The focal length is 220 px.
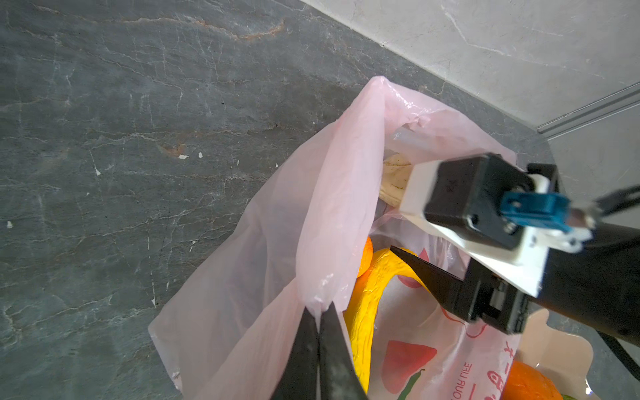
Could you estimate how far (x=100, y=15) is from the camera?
0.207m

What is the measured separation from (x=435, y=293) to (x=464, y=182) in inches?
3.98

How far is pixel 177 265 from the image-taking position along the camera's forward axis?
178mm

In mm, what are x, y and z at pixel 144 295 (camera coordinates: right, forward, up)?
(-129, 165, -72)

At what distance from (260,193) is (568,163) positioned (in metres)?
0.844

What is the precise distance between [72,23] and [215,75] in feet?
0.381

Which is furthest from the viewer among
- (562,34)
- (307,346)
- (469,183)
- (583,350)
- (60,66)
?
(562,34)

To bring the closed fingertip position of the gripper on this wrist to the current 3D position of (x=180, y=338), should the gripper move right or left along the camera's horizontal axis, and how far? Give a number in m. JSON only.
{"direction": "left", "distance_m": 0.101}

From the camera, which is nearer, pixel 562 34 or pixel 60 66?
pixel 60 66

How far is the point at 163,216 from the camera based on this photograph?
0.184 meters

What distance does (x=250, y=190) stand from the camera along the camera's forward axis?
8.70 inches

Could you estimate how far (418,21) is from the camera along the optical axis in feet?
1.280

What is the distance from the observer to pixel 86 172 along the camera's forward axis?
0.171 m

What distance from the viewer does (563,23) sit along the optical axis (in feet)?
1.294

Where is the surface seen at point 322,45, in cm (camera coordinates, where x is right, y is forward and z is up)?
(0.4, 32.7, 19.7)

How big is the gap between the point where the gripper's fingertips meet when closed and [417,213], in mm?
64

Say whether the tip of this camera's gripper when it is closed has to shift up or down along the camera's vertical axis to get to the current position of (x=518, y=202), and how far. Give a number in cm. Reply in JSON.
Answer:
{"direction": "up", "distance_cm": 4.6}

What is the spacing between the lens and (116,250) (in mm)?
165

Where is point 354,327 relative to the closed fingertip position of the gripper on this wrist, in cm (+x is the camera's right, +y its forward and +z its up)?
(2.9, 8.6, -5.2)

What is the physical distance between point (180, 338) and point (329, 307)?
0.152 metres

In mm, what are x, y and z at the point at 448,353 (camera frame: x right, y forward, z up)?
(118, 204, -139)

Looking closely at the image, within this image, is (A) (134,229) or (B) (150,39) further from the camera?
(B) (150,39)

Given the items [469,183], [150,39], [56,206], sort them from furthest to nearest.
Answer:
1. [150,39]
2. [56,206]
3. [469,183]

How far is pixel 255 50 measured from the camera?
273mm

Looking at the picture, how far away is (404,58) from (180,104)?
38.3 centimetres

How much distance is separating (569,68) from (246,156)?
2.268 feet

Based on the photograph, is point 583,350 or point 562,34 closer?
point 583,350
